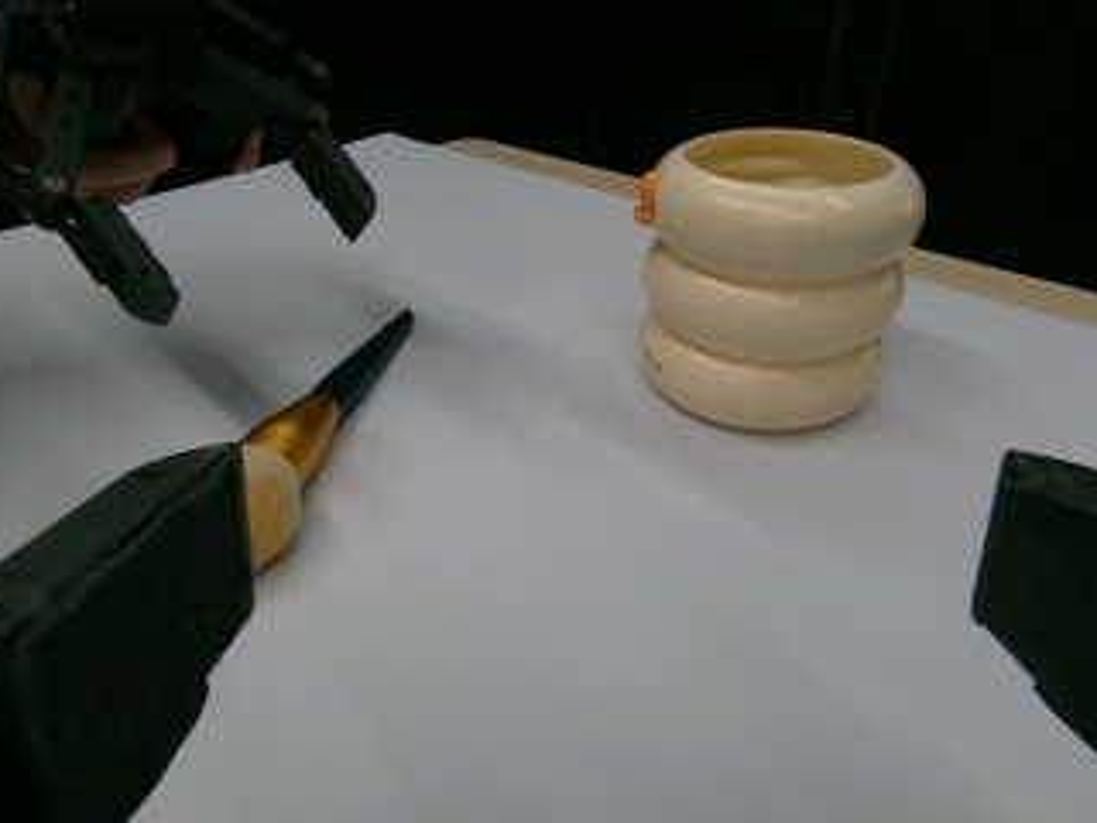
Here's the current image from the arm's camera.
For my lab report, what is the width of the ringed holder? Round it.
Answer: 10 cm
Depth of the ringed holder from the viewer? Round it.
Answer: 27 cm
